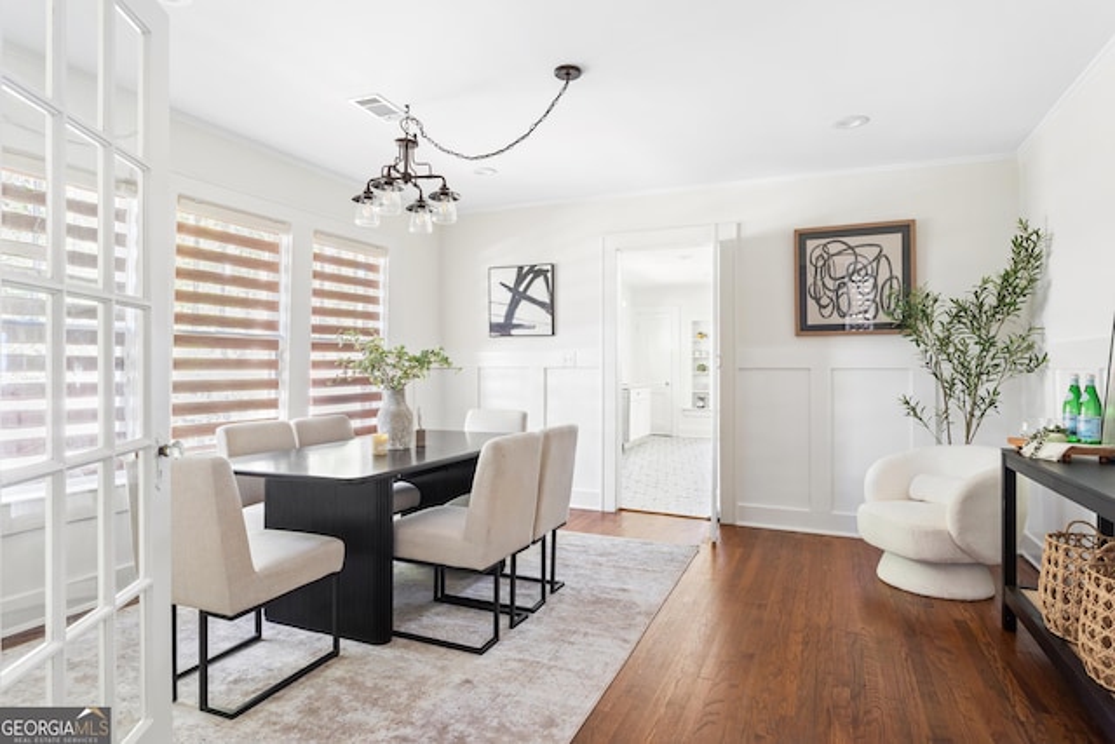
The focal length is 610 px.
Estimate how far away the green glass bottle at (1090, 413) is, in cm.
245.7
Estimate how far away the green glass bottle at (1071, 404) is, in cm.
260.9
